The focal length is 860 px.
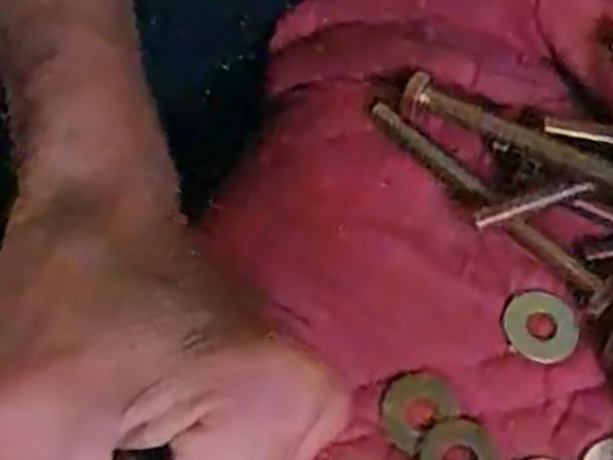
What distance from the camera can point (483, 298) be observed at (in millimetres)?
289

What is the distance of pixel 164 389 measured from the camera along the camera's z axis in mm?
182

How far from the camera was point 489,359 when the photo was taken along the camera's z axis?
0.279 metres

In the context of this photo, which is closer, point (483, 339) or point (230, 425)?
point (230, 425)

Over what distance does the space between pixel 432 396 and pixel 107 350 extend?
0.126 meters

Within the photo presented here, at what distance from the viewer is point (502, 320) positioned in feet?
0.936

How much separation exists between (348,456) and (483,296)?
69mm

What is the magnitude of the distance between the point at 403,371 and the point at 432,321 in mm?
20

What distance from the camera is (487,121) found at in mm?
294

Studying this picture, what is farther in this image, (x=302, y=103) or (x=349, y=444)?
(x=302, y=103)

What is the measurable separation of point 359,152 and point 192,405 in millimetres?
152

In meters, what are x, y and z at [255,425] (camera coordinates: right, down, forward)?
(-0.010, 0.040, 0.178)

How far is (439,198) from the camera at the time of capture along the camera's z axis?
0.302m

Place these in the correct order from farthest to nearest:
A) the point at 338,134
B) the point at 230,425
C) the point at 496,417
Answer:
the point at 338,134 > the point at 496,417 > the point at 230,425

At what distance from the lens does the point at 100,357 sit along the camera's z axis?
0.183m

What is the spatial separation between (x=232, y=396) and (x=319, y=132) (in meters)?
0.157

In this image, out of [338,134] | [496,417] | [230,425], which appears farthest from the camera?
[338,134]

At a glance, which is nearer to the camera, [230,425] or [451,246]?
[230,425]

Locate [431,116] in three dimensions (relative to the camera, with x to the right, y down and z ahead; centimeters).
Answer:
(4.4, -4.0, 30.1)

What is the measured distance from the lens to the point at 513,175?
292mm

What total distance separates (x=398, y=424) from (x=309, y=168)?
3.83 inches

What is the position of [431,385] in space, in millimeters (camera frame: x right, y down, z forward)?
(40, 50, 276)

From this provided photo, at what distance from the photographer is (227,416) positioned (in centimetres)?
17.9
